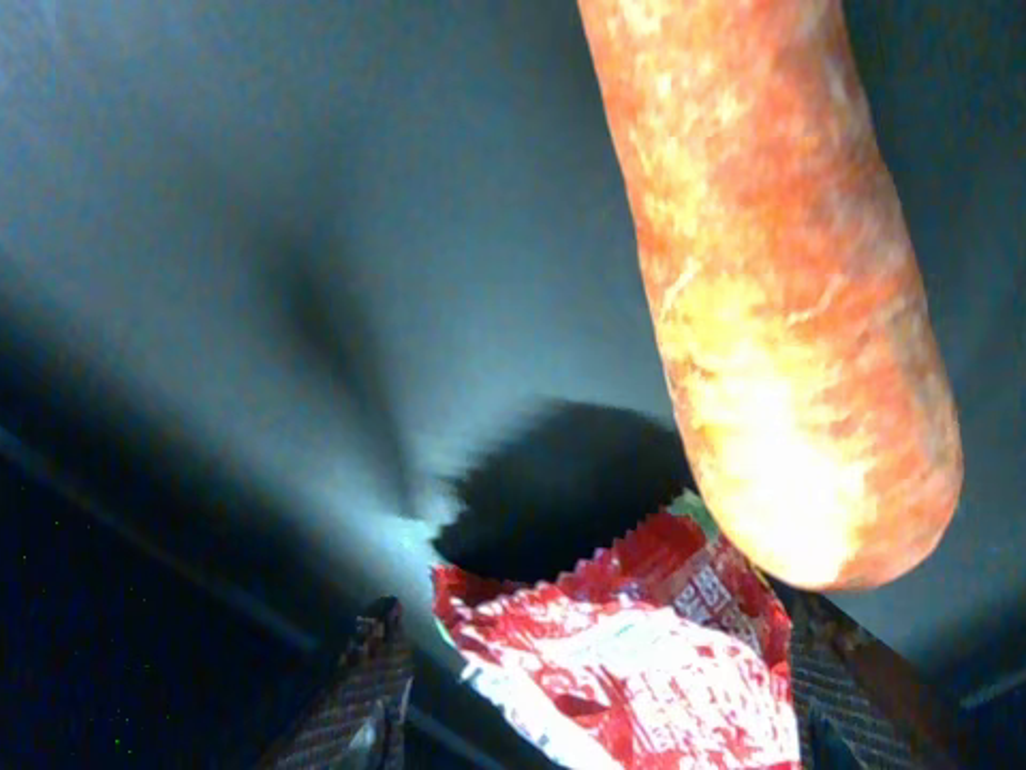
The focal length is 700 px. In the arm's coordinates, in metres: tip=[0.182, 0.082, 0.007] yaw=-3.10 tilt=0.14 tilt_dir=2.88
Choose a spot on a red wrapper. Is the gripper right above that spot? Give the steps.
Red wrapper: at (629, 655)
Where the gripper would land: (593, 588)
Error right in the image ~ 0.005 m
Error up in the image ~ -0.012 m
Image right, in the arm's axes = (cos(yaw), sin(yaw)) = (cos(-3.10), sin(-3.10)) = (-0.999, -0.042)
Image up, in the arm's axes = (-sin(yaw), cos(yaw)) = (0.042, -0.999)
Move = error right * image right + error up * image up = 0.005 * (-0.999, -0.042) + (-0.012) * (0.042, -0.999) = (-0.005, 0.012) m
Target = tip + move = (0.182, 0.082) + (-0.005, 0.012) = (0.177, 0.094) m
Length of the move = sqrt((-0.005)**2 + 0.012**2) = 0.013 m
Lined up (within 0.02 m)? 0.013 < 0.02, so yes
